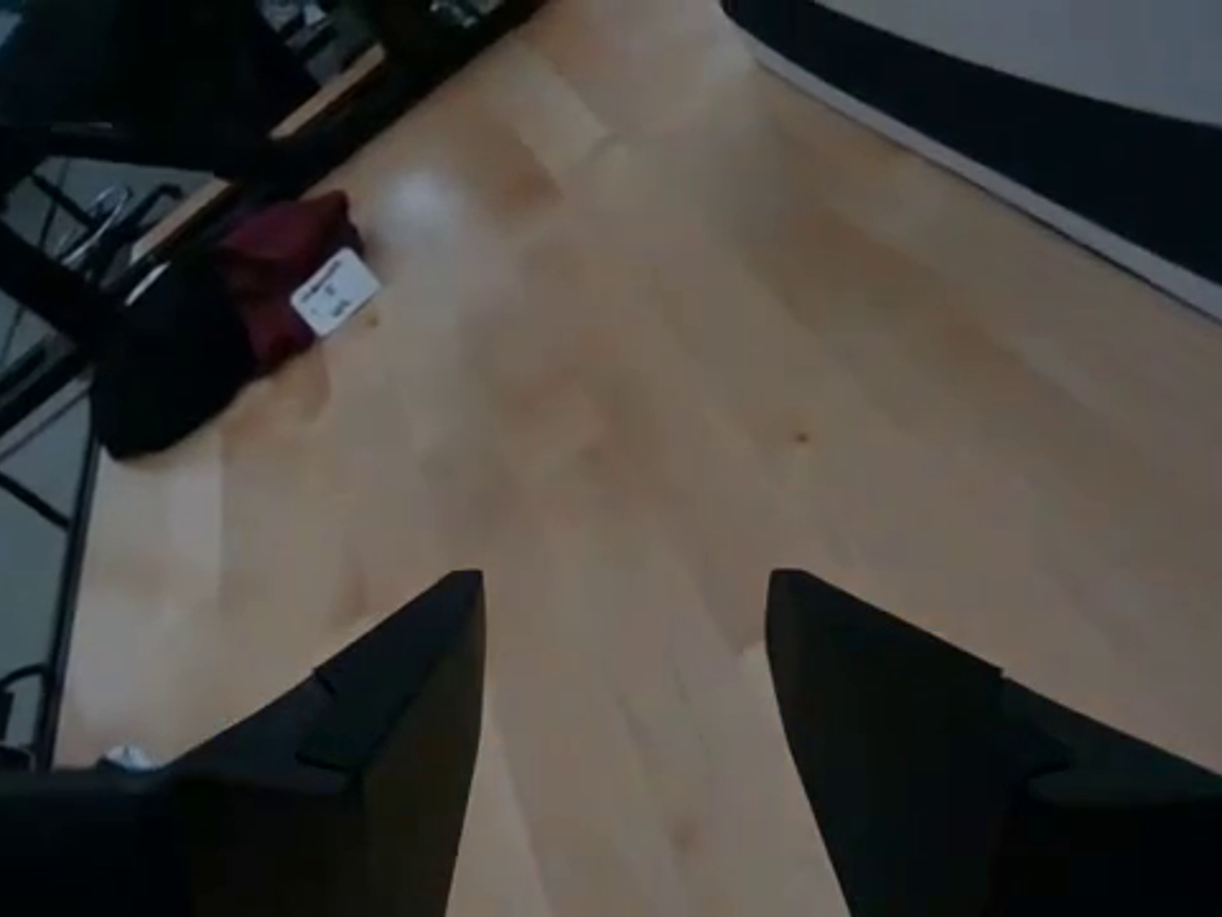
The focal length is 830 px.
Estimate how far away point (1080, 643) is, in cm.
21.5
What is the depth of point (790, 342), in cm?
32.5
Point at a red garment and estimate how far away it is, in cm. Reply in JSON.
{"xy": [281, 243], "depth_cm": 53.9}
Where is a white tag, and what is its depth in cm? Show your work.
Position in the image: (344, 284)
Opposite edges: (304, 319), (365, 265)
Apparent span = √((365 - 304)² + (319 - 265)²) = 81 px
Physical span ≈ 5.2 cm
Distance = focal length · physical span / apparent span = 830 · 5.2 / 81 = 53.3 cm
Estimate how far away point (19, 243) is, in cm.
59.2
